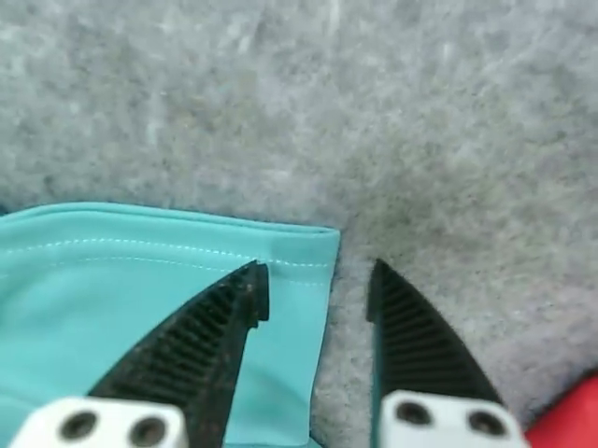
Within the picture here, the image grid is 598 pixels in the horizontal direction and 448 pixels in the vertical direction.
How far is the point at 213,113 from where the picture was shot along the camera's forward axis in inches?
4.40

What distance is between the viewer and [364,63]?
10.2cm

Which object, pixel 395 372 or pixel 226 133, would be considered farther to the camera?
pixel 226 133

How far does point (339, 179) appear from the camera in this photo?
0.12 meters

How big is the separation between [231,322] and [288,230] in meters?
0.04

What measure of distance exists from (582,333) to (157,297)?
0.14 meters

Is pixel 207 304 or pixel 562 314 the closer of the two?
pixel 207 304

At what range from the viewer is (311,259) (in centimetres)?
13.3

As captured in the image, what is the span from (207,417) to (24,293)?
0.313ft

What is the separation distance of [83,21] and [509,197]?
11.9 centimetres

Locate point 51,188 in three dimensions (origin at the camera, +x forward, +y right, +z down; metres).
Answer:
(0.128, -0.072, -0.010)

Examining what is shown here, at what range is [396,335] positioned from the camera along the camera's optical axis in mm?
98

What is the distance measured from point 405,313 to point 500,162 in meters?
0.05

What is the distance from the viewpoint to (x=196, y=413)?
0.257 feet

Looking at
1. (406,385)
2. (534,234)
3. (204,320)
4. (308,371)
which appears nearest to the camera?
(406,385)

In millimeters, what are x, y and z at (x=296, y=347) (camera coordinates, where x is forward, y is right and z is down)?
(155, 1, 46)

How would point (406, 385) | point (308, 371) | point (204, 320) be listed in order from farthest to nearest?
point (308, 371) > point (204, 320) > point (406, 385)

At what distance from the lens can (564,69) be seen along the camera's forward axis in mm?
100

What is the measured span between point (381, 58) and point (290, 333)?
0.314 feet

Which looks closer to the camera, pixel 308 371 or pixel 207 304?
pixel 207 304

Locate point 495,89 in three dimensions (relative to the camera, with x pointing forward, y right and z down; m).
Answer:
(0.104, 0.049, -0.032)

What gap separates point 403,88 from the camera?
0.10m

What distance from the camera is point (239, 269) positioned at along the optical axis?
12.7cm
